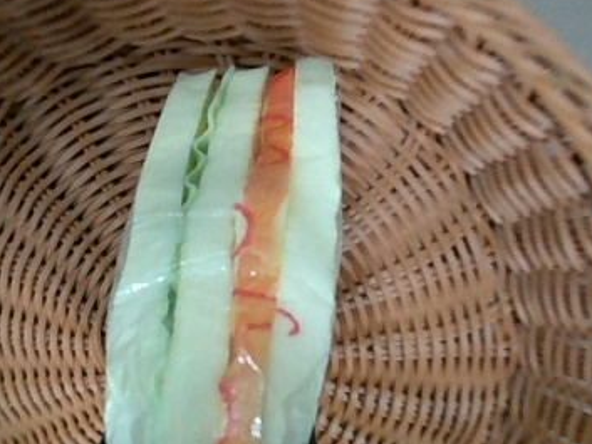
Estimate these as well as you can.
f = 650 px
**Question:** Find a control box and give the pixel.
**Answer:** I can't tell, because I don't see any control box.

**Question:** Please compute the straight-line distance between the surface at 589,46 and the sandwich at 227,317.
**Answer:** about 16.5 cm

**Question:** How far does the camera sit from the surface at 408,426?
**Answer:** about 23.7 cm

